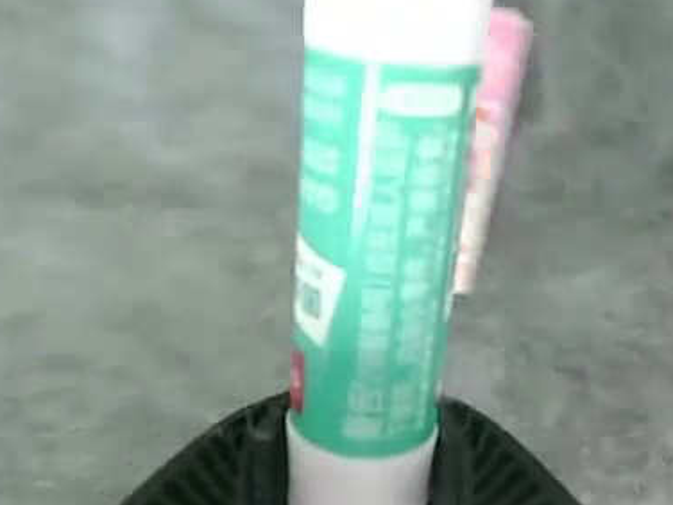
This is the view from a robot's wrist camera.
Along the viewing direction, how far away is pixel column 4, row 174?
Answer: 19.1 cm
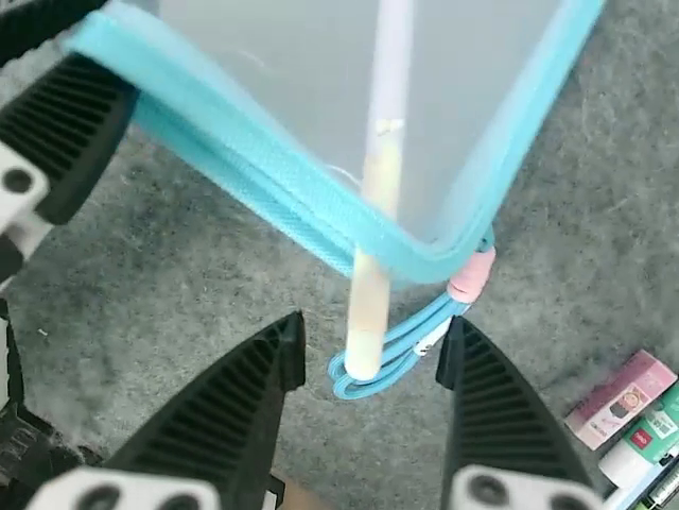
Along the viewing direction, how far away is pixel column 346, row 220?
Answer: 15.5 cm
